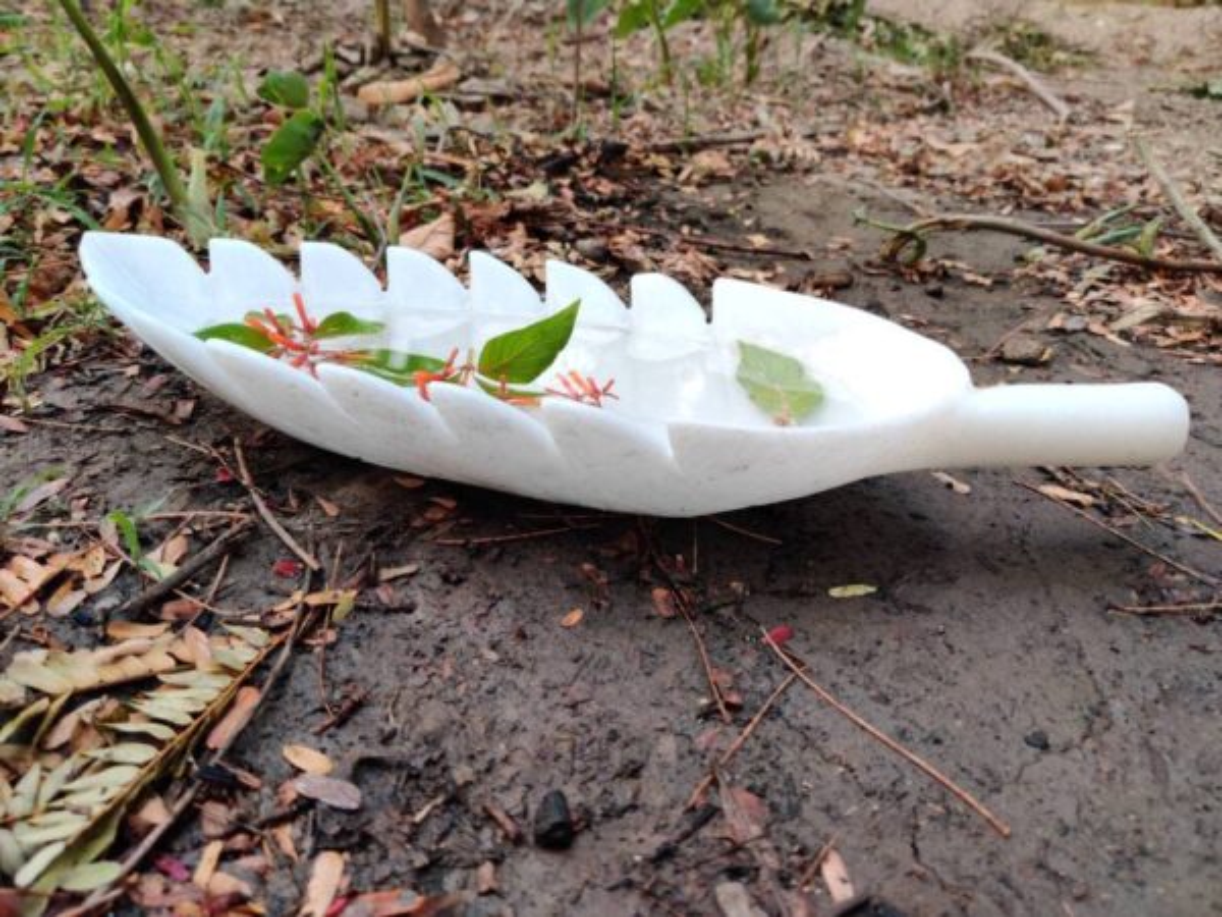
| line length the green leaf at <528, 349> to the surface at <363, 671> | 17.0 centimetres |
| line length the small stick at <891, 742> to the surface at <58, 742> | 35.9 centimetres |
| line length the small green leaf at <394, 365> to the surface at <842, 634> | 26.7 centimetres |
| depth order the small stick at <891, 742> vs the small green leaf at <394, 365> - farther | the small green leaf |
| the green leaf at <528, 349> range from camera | 75.8 centimetres |
